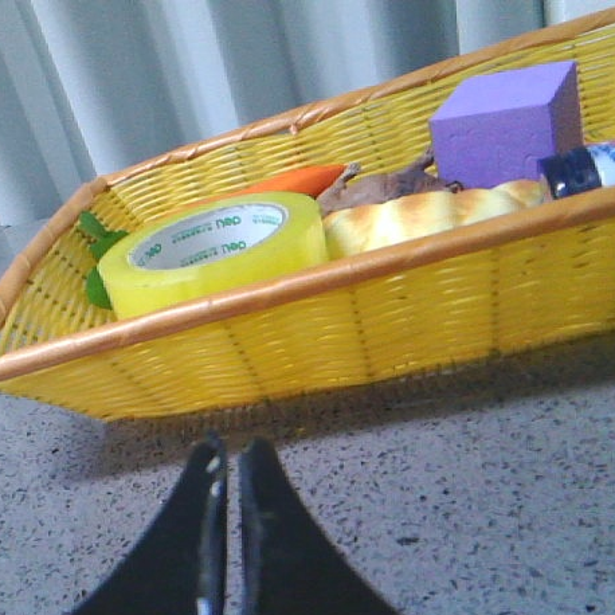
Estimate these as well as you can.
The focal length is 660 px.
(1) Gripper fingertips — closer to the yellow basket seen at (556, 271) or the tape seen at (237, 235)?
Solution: the yellow basket
